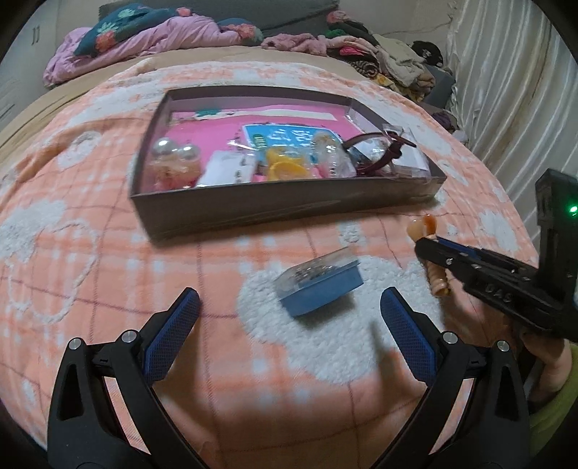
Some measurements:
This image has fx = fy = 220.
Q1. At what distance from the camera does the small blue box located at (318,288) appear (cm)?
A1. 11.2 centimeters

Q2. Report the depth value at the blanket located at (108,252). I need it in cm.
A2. 11.5 centimeters

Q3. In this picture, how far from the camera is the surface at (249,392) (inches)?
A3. 3.7 inches

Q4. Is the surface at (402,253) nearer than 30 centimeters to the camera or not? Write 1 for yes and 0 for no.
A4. 1

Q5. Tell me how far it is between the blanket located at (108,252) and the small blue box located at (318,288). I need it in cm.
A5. 13.9 centimeters

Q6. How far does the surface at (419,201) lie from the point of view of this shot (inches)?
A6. 8.7 inches

